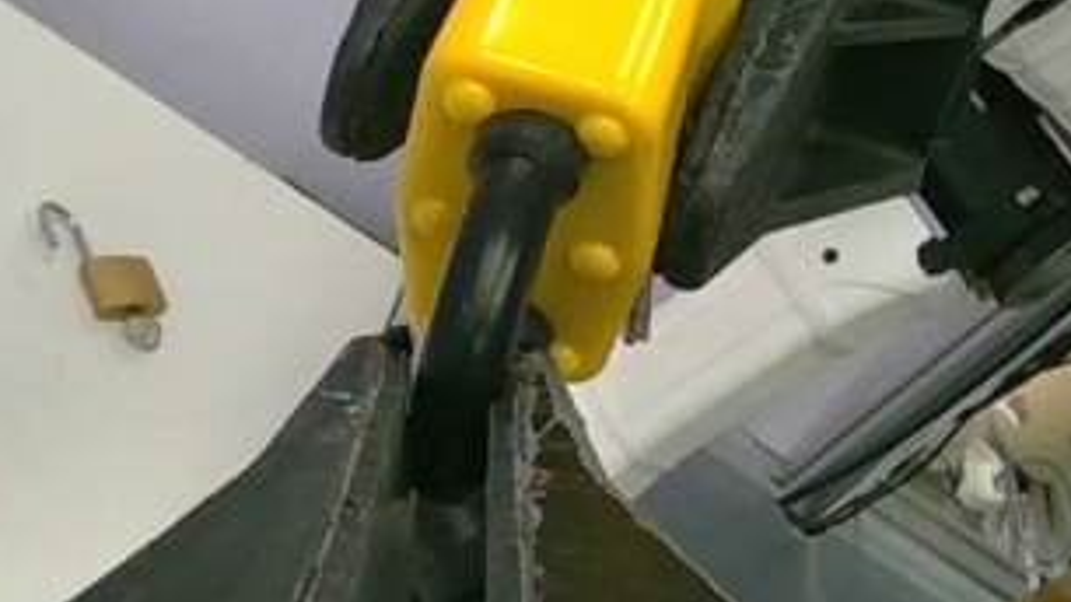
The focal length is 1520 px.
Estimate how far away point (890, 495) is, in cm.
104.0
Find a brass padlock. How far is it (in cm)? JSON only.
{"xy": [120, 281], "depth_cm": 75.8}
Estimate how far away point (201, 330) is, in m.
0.779
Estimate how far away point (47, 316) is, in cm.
73.1
